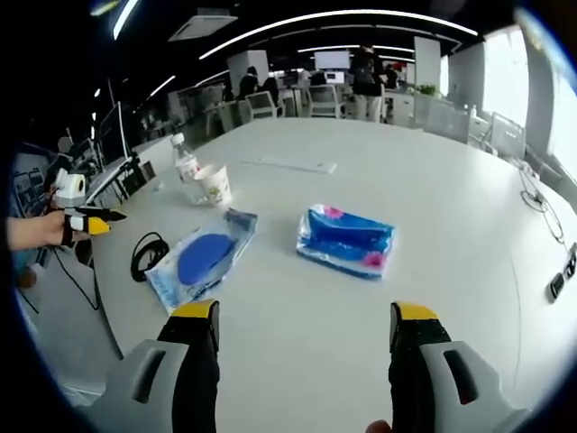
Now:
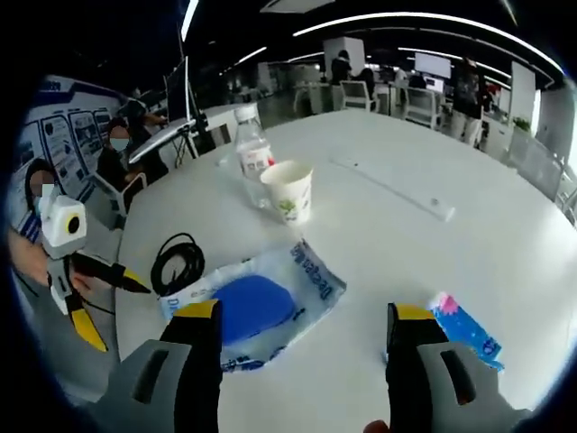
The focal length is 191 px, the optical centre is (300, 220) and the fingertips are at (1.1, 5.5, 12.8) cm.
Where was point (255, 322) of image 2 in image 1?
[210, 259]
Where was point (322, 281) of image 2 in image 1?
[244, 221]
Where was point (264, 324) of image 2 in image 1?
[216, 257]
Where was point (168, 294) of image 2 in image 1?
[148, 270]
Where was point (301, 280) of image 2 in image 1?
[232, 228]
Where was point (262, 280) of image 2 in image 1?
[209, 236]
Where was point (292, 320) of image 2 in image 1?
[233, 248]
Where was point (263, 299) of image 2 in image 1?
[212, 244]
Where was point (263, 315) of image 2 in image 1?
[214, 253]
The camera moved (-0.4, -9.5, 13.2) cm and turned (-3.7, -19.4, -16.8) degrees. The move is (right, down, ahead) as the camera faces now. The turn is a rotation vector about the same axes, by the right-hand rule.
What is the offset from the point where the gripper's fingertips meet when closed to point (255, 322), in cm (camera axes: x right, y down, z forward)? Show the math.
Same point in image 1: (210, 259)
Lens distortion: too large to triangulate
Depth ≈ 17.7 cm
Right of the camera ≈ -4.7 cm
Down from the camera ≈ 10.8 cm
Offset = (right, down, depth) - fingertips = (-4.7, 10.8, 17.7) - (1.1, 5.5, 12.8) = (-5.8, 5.3, 4.9) cm
Between the fingers? no
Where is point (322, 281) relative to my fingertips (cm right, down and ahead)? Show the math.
Same point in image 1: (244, 221)
Lens distortion: small
Corrected for the turn = (244, 221) rotated by (3.7, 19.4, 16.8) degrees = (313, 203)
Disparity in y = 203 - 281 = -78 px
Pixels from centre = 203 - 220 = -17 px
Depth = (focal length · move down - pixels from centre · move ahead) / disparity = (191 · (-9.5) - (-17) · 13.2) / (-78) = (-1814.5 - (-224.4)) / (-78) = -1590.1 / (-78) = 20.4 cm
Right of the camera ≈ 2.4 cm
Down from the camera ≈ 6.8 cm
Offset = (right, down, depth) - fingertips = (2.4, 6.8, 20.4) - (1.1, 5.5, 12.8) = (1.3, 1.3, 7.6) cm
Between the fingers? no
